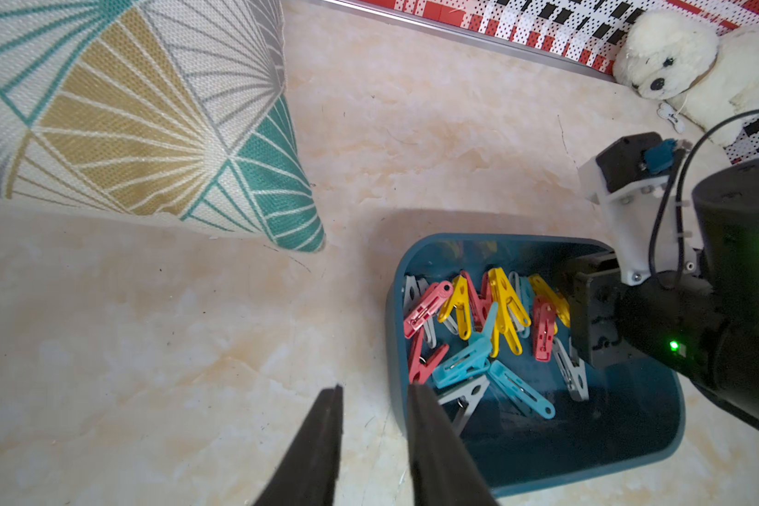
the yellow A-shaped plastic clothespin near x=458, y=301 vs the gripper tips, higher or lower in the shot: higher
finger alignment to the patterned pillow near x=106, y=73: 0.121 m left and 0.082 m up
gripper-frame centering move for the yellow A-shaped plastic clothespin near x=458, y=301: 0.078 m right and 0.098 m down
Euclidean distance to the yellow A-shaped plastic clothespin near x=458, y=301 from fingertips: 0.205 m
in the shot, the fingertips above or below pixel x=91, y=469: above
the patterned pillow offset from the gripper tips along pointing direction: 0.093 m
